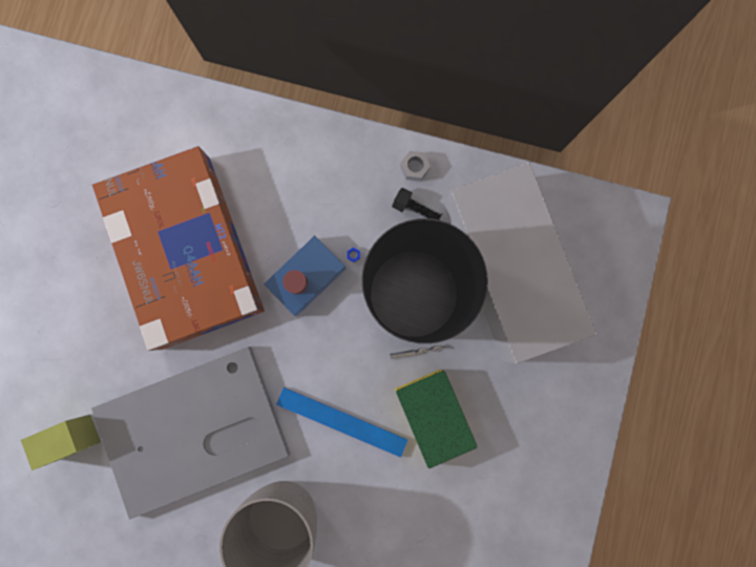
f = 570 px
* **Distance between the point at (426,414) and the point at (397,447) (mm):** 59
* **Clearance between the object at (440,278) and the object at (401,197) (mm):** 34
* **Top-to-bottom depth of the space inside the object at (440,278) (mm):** 167
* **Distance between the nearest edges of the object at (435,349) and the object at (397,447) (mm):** 81
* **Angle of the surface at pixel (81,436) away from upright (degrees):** 0
